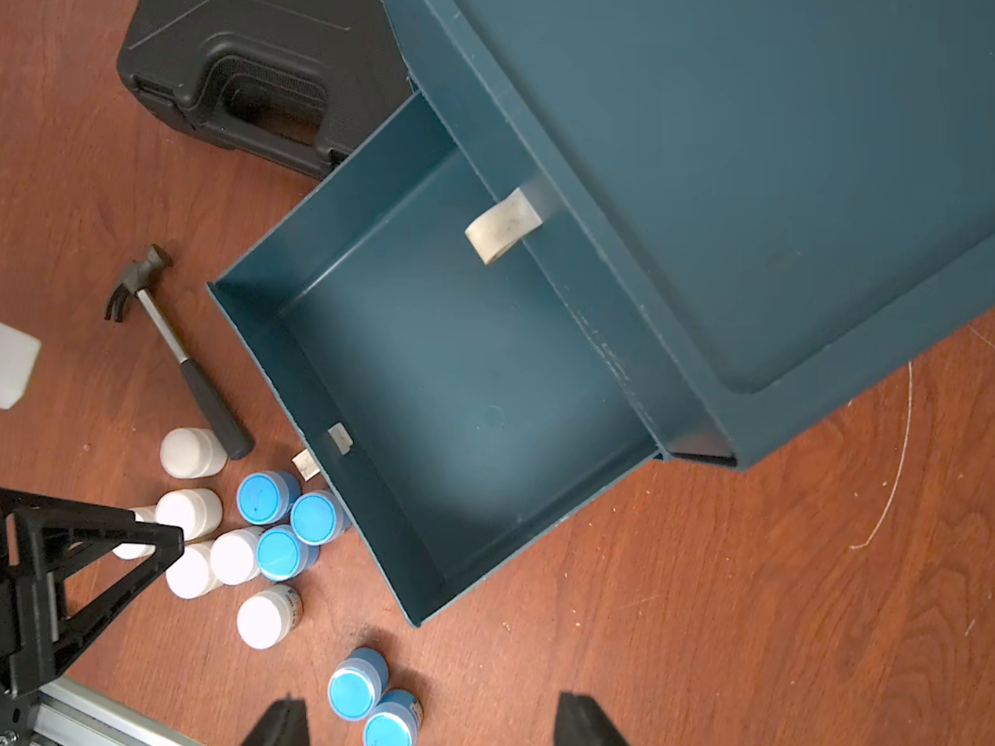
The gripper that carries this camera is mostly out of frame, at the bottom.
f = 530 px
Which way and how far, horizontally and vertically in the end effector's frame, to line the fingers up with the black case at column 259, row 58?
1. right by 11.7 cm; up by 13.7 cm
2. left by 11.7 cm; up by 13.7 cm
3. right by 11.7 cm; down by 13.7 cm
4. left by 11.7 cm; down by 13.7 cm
2
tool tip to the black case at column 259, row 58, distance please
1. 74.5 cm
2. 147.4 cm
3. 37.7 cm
3
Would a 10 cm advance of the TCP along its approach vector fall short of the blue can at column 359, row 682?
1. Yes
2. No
1
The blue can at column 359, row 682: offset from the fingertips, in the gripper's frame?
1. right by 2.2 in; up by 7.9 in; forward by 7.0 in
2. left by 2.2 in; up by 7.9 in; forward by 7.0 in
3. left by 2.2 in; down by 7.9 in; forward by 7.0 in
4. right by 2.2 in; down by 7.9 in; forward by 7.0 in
3
